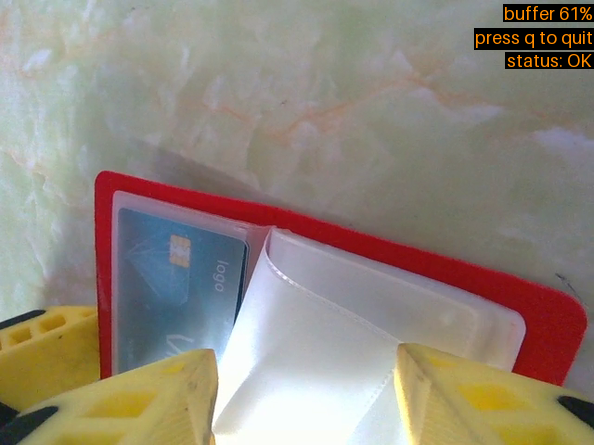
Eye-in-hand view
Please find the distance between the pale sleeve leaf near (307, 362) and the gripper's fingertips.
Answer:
About 1.8 centimetres
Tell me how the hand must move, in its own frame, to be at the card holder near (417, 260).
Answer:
Right: 3.0 centimetres, up: 2.3 centimetres and forward: 1.4 centimetres
